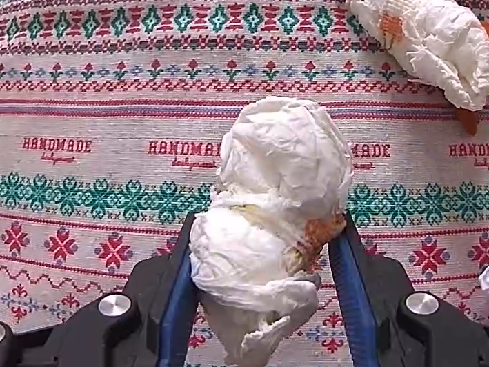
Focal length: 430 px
- Guess how far the patterned tablecloth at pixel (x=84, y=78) is from the lens. In mm, please.
= 205
- Do you know how wide the crumpled white tissue wad is in mm?
= 29
- Find the distance between the crumpled white tissue wad and the camera. In mm, please.
= 94
